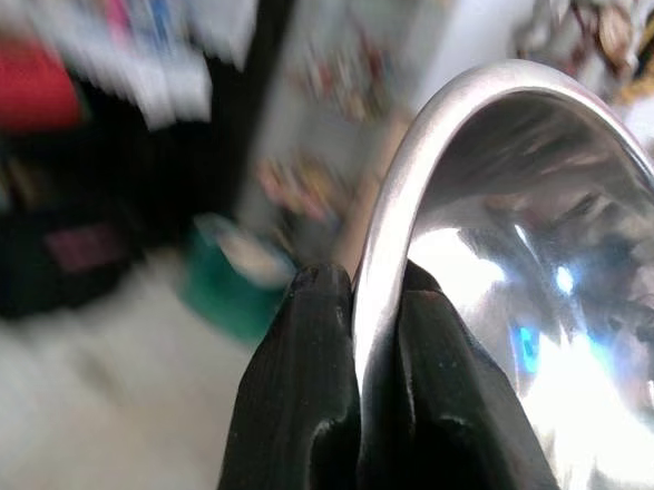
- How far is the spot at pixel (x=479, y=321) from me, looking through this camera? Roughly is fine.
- 15 cm
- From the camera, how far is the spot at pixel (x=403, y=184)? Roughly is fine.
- 8 cm
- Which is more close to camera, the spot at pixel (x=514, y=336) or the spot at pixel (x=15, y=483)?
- The spot at pixel (x=514, y=336)
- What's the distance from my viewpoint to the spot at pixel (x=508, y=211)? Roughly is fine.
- 16 cm
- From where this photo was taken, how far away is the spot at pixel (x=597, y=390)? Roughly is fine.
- 17 cm
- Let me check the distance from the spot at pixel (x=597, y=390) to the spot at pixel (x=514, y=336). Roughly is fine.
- 4 cm
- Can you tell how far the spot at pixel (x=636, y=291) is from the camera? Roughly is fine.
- 16 cm
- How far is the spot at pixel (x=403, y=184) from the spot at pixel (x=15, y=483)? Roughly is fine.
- 106 cm
